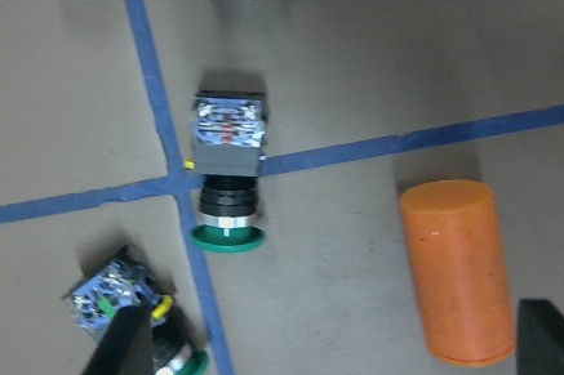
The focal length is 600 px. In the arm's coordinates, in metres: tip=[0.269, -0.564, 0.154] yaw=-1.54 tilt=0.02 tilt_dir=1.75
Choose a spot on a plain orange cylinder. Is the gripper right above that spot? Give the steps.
Plain orange cylinder: pixel (449, 215)
Where the gripper would land: (315, 174)
Error right in the image ~ 0.062 m
Error up in the image ~ -0.010 m
Image right, in the arm's axes = (cos(yaw), sin(yaw)) = (cos(-1.54), sin(-1.54)) = (0.031, -1.000)
Image up, in the arm's axes = (-sin(yaw), cos(yaw)) = (1.000, 0.031)
Move = error right * image right + error up * image up = 0.062 * (0.031, -1.000) + (-0.010) * (1.000, 0.031) = (-0.008, -0.062) m
New position = tip + move = (0.269, -0.564) + (-0.008, -0.062) = (0.261, -0.626) m
Distance to move = sqrt((-0.008)**2 + (-0.062)**2) = 0.063 m
Lined up (within 0.02 m)? 0.063 >= 0.02, so no
